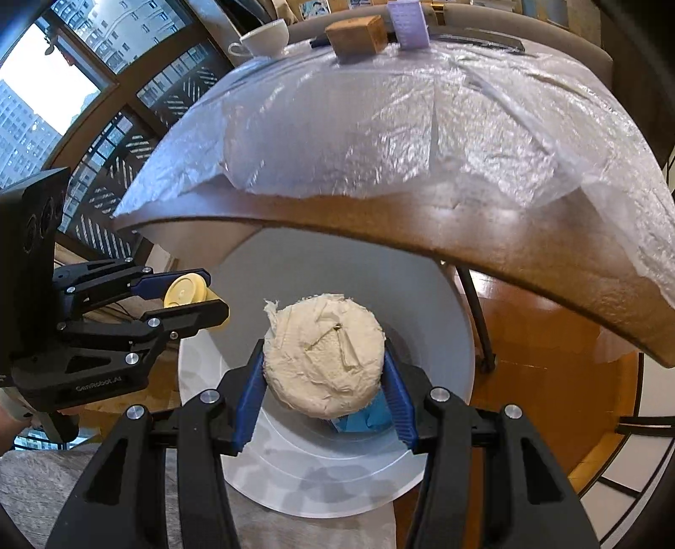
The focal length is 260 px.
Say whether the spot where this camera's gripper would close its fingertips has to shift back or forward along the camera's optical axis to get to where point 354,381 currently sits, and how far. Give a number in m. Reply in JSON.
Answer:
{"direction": "back", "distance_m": 0.036}

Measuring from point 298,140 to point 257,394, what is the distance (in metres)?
0.18

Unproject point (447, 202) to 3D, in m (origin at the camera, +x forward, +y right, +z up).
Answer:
(0.120, 0.063, 0.043)

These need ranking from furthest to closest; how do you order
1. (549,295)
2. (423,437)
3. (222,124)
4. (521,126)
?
(222,124) → (521,126) → (549,295) → (423,437)

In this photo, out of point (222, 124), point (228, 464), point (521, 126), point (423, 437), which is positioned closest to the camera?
point (423, 437)

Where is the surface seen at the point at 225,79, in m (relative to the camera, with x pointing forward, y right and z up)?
(0.375, -0.203, 0.418)

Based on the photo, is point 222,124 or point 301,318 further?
point 222,124

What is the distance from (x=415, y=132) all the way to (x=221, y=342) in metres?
0.28

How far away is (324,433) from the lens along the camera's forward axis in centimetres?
31.1

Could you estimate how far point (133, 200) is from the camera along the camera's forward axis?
28.7 centimetres

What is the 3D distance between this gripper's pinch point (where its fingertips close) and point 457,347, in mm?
97

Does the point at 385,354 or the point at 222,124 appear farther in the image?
the point at 222,124

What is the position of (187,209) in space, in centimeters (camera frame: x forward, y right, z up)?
(20.5, -12.5, 6.8)

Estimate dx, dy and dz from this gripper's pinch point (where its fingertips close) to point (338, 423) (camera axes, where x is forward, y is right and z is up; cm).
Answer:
(16.9, 1.5, -14.1)

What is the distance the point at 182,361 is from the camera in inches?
9.19

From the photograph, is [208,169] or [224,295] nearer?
[208,169]

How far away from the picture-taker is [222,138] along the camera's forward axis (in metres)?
0.23

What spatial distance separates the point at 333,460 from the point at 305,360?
21.9 cm

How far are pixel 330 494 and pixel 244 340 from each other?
207 mm

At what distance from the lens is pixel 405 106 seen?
6.21 inches

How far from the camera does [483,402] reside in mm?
686

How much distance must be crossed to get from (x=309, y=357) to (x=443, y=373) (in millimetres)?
124

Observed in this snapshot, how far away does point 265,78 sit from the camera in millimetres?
281

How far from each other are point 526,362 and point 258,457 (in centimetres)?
89.1

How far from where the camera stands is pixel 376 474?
6.99 inches

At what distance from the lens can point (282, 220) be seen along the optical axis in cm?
15.6

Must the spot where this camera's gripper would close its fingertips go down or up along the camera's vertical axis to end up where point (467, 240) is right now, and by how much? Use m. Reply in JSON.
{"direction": "up", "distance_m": 0.058}
